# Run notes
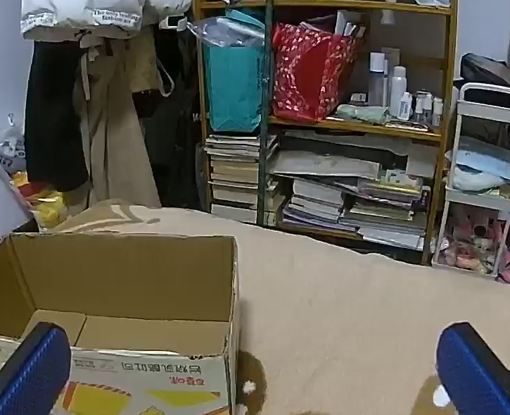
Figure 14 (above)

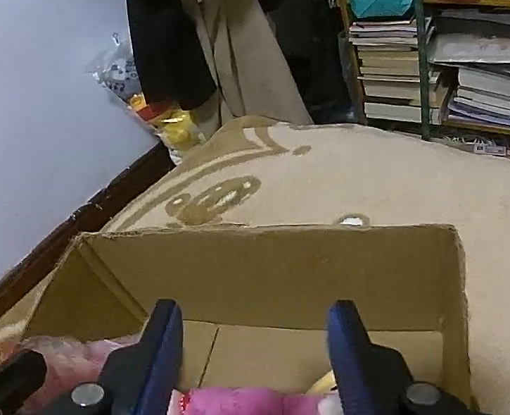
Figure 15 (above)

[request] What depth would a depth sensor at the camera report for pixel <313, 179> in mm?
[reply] 461 millimetres
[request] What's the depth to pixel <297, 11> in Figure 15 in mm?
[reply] 1059 millimetres
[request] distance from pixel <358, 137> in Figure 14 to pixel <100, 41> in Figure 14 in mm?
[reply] 759 millimetres
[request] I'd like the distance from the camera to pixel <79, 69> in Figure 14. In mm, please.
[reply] 1088 millimetres
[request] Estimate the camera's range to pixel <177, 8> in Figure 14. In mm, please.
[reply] 1039 millimetres
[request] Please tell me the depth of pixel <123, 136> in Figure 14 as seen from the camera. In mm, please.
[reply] 1226 millimetres
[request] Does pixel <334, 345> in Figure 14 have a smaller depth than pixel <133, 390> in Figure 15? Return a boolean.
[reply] false
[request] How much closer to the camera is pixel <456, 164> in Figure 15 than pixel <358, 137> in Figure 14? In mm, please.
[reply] 756 millimetres
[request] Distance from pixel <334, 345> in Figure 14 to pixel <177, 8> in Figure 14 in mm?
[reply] 943 millimetres
